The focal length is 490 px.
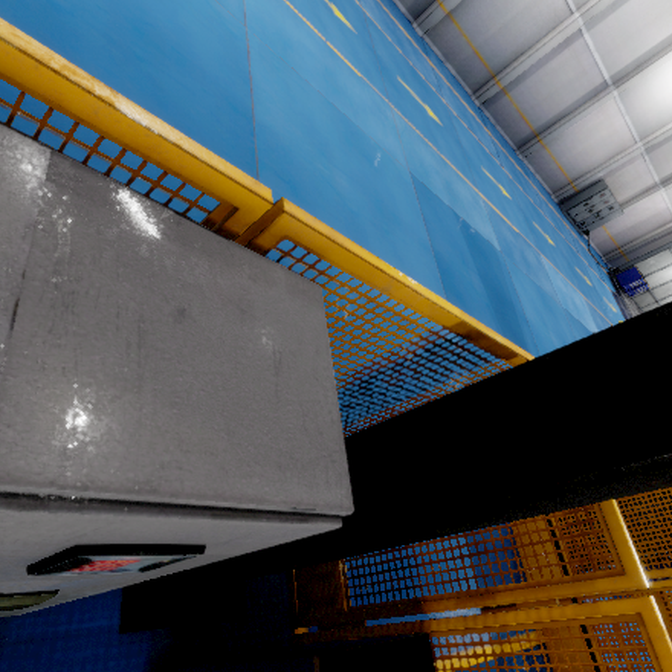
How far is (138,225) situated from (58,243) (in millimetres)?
173

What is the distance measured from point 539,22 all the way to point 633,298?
1996 cm

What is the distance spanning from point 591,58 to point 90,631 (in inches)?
912

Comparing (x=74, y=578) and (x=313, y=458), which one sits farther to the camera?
(x=74, y=578)

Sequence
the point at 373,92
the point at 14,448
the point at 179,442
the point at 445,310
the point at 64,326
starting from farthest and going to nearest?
the point at 373,92, the point at 445,310, the point at 179,442, the point at 64,326, the point at 14,448

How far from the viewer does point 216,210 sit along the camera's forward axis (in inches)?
48.7

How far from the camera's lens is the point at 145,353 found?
0.82 m

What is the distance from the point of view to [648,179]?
25216 millimetres

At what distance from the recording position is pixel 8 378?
2.09 feet

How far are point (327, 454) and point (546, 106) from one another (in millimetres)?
23395

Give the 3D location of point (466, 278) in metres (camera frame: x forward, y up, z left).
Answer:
(9.50, 1.08, -2.48)

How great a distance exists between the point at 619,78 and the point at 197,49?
66.4ft

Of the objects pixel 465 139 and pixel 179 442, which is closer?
pixel 179 442

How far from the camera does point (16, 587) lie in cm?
122

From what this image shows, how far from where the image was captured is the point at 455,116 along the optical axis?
15679 millimetres

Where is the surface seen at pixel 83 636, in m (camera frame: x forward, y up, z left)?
(2.40, -1.54, 1.29)

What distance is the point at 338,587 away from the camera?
3.15m

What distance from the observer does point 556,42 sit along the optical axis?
18.1 meters

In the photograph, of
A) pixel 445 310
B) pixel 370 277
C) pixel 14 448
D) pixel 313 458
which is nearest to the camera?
pixel 14 448

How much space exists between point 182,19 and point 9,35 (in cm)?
608

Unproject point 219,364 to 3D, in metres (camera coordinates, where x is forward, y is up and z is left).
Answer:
(0.93, -0.06, 0.23)

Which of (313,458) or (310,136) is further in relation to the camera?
(310,136)

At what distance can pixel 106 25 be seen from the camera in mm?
4715
